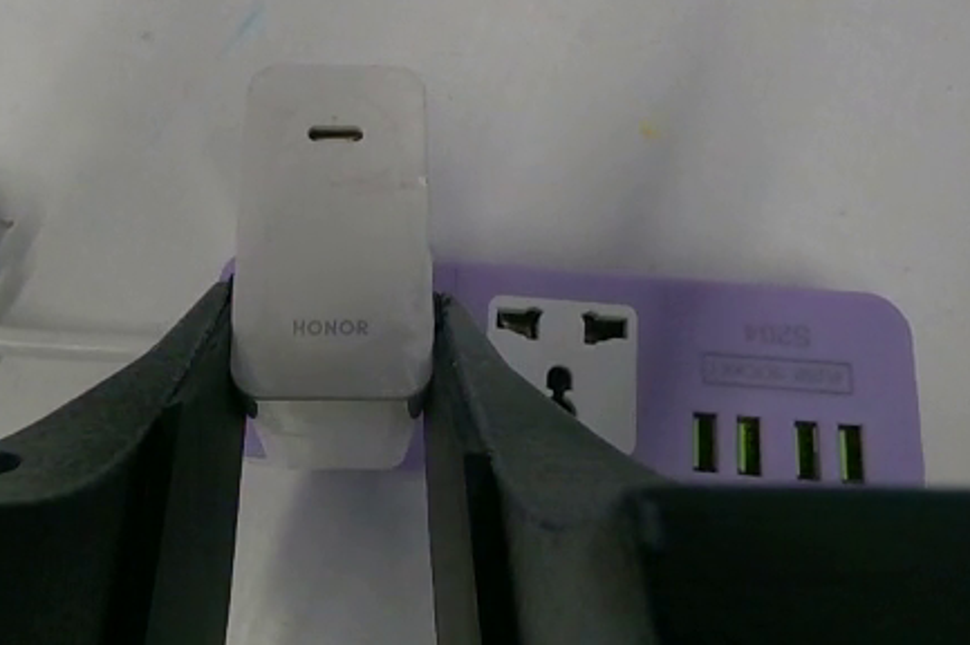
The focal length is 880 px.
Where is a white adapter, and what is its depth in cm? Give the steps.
Pixel: (334, 263)
Endpoints: (236, 266), (431, 266)
Size in the image = 431 - 236 = 195 px
True size ~ 2.8 cm
Depth = focal length * true size / size in the image = 880 * 2.8 / 195 = 12.6 cm
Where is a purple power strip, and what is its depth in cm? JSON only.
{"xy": [809, 363], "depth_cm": 19.4}
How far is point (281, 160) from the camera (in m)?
0.135
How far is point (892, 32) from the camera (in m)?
0.251
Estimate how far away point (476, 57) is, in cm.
25.4
